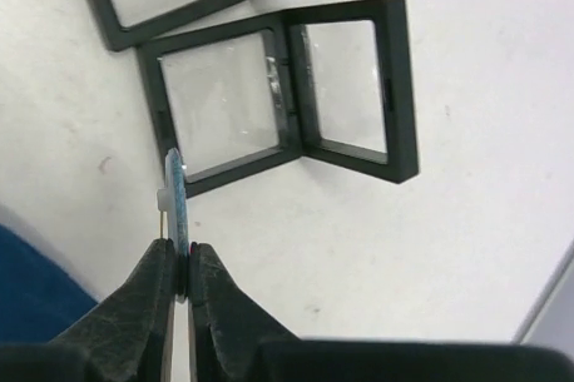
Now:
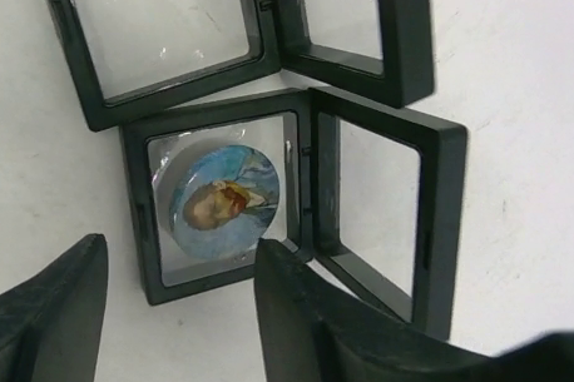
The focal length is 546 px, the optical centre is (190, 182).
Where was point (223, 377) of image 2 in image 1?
[239, 274]
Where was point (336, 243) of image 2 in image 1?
[319, 137]
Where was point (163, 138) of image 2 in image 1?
[171, 55]
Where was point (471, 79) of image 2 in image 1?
hidden
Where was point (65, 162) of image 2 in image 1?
[93, 83]
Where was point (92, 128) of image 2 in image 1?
[114, 49]
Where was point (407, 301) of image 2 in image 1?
[380, 157]
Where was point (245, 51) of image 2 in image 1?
out of view
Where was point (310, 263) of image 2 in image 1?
[299, 159]
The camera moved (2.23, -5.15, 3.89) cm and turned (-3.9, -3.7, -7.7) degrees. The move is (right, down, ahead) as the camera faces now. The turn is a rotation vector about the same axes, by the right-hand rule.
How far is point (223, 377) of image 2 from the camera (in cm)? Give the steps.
Same point in image 1: (239, 274)
Lens distortion: small
Without the rotation = (239, 274) rotated by (3.9, 3.7, 7.7) degrees = (264, 245)
Parallax in y = 245 − 377 = -132 px
Pixels from centre = 245 − 182 = 63 px
Depth = (focal length × move down − pixels from centre × move ahead) ÷ parallax = (546 × (-5.15) − 63 × 3.89) ÷ (-132) = (-2811.9 − 245.07) ÷ (-132) = -3056.97 ÷ (-132) = 23.2 cm
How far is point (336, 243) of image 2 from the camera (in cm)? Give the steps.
Same point in image 1: (319, 137)
Lens distortion: small
Without the rotation = (319, 137) rotated by (3.9, 3.7, 7.7) degrees = (365, 119)
Parallax in y = 119 − 243 = -124 px
Pixels from centre = 119 − 182 = -63 px
Depth = (focal length × move down − pixels from centre × move ahead) ÷ parallax = (546 × (-5.15) − (-63) × 3.89) ÷ (-124) = (-2811.9 − (-245.07)) ÷ (-124) = -2566.83 ÷ (-124) = 20.7 cm
